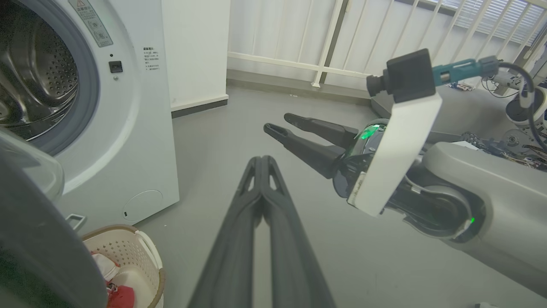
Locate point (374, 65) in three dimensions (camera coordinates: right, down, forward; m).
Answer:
(0.931, -0.758, 1.895)

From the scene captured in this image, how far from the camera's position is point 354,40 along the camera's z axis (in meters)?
1.783

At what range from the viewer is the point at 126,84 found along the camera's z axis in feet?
1.440

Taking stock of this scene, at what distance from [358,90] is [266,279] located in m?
1.925

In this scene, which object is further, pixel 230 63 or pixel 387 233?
pixel 230 63

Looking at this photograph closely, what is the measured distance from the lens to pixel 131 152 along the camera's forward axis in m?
0.503

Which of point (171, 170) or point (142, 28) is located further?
point (171, 170)

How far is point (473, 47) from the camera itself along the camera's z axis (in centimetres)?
167.2

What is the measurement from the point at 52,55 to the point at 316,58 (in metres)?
1.755

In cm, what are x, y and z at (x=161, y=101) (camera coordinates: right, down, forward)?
(-26.3, -11.2, 49.5)

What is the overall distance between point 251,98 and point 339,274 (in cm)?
131.7

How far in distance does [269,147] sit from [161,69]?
727 millimetres

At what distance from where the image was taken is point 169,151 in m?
0.585

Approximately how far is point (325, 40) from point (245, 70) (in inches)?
30.35

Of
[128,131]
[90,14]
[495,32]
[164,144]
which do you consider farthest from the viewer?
[495,32]

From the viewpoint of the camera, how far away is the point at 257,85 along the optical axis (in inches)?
72.97

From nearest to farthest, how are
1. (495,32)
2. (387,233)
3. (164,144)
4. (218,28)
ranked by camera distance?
1. (164,144)
2. (387,233)
3. (218,28)
4. (495,32)

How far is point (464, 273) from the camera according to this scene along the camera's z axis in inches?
27.29

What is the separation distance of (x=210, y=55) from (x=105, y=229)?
40.50 inches

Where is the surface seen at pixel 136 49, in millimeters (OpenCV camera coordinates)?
(-268, -195, 407)

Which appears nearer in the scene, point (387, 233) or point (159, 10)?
point (159, 10)

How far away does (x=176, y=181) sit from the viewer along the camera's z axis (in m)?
0.666

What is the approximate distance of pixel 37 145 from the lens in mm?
377
